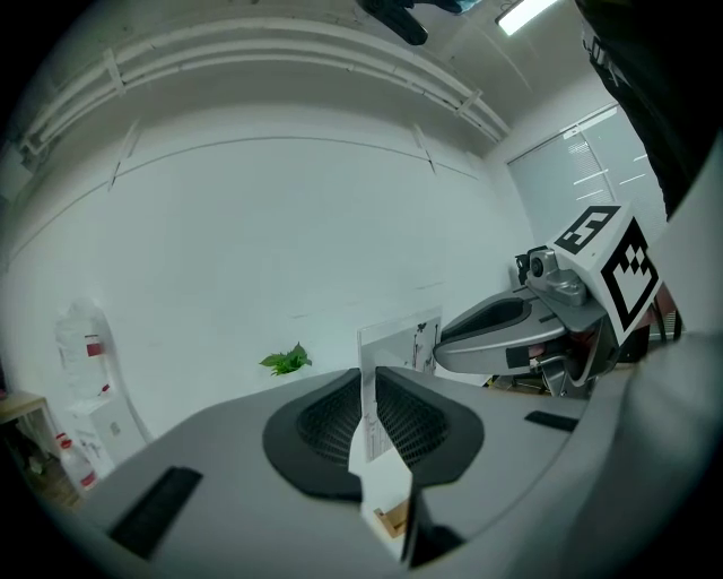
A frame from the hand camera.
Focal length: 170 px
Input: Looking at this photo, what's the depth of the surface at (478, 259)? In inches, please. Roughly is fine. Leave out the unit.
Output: 49
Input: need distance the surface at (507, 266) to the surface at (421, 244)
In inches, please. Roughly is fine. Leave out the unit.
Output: 47
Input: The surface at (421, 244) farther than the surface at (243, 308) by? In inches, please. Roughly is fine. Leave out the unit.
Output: 15
